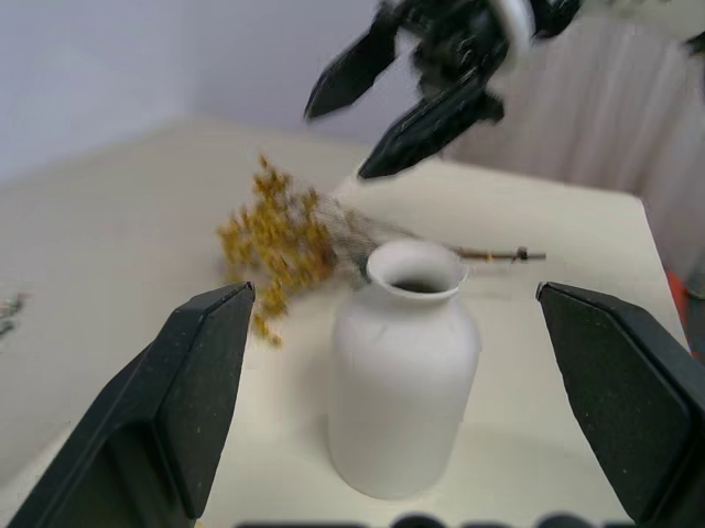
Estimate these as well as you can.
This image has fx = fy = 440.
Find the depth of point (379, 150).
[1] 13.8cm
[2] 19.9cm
[2]
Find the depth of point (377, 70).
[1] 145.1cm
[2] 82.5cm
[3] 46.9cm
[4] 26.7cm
[4]
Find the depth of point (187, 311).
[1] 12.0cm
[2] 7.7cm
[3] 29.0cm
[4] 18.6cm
[2]
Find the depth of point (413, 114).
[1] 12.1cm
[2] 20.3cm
[2]
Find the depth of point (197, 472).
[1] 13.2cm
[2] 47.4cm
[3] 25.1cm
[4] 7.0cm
[4]
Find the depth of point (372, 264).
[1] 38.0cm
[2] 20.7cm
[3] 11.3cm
[2]
